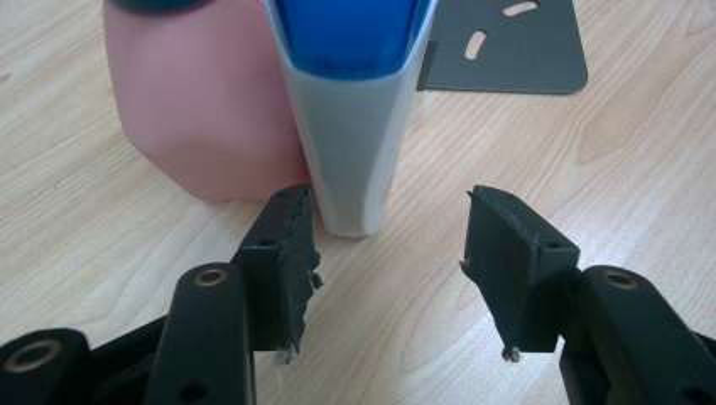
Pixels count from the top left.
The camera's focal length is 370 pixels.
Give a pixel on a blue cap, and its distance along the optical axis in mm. (x=355, y=36), 58 millimetres
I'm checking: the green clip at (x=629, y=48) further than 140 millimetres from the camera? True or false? I don't see any green clip in this image.
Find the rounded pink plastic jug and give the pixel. (x=193, y=102)
